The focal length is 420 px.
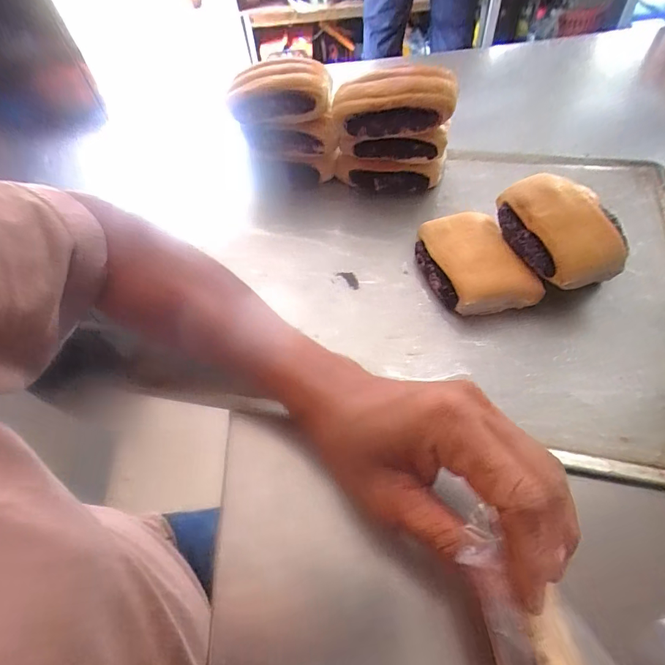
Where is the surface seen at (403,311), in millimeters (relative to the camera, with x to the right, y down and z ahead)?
(64, -19, 378)

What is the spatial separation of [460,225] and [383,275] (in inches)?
3.29

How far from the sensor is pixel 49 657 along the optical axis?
0.169 metres

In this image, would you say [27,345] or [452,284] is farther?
[452,284]

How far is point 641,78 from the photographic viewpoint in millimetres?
782

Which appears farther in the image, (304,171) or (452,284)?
(304,171)

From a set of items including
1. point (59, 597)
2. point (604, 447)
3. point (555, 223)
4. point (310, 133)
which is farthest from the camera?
point (310, 133)

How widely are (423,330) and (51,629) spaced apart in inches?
11.82

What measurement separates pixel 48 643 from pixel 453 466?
0.180 metres

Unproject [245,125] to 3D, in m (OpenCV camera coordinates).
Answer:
(-0.095, -0.226, 0.457)

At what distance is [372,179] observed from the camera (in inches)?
18.56

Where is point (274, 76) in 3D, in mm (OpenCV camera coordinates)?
(-63, -278, 454)

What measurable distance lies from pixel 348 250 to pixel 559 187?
195 mm

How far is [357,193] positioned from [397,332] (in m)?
0.201

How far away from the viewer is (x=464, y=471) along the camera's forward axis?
175mm

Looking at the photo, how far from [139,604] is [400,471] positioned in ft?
0.566

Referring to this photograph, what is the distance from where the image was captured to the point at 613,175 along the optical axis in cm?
45.9

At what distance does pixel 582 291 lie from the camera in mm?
376

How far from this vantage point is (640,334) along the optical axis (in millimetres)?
345

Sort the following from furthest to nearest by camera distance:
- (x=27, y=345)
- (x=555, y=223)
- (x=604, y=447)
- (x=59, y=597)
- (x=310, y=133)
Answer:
(x=310, y=133) → (x=555, y=223) → (x=604, y=447) → (x=27, y=345) → (x=59, y=597)

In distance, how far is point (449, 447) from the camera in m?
0.179

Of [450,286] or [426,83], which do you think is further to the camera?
[426,83]

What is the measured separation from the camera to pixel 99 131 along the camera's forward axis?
69.4 cm
